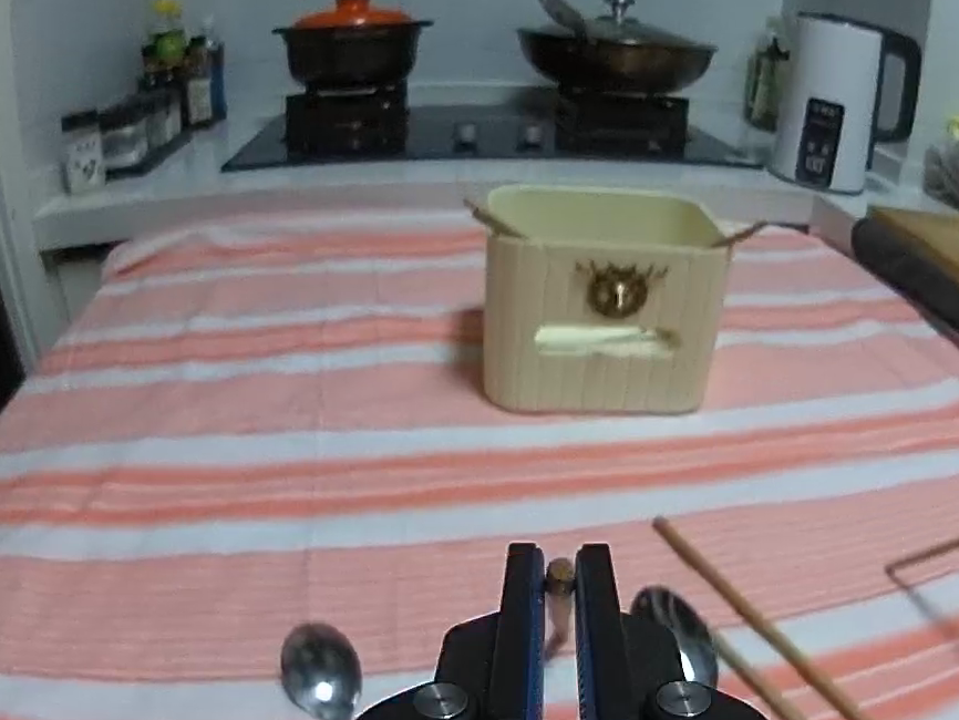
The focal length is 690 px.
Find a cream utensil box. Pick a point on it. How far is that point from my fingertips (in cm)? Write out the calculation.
Where the fingertips would meet: at (550, 569), depth ≈ 13.1 cm
Cream utensil box: at (604, 305), depth ≈ 42.8 cm
Forward = object depth − fingertip depth = 42.8 − 13.1 = 29.7 cm
Right of the fingertips ≈ 3.3 cm
Down from the fingertips ≈ -8.9 cm
Total distance = √(forward² + right² + down²) = √(29.7² + 3.3² + (-8.9)²) = 31.2 cm
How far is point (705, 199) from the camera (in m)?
0.825
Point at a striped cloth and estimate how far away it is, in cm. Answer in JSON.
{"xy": [259, 440], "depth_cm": 41.7}
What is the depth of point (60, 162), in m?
0.716
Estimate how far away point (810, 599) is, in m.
0.335
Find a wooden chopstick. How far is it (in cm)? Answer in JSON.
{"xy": [690, 555], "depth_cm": 35.6}
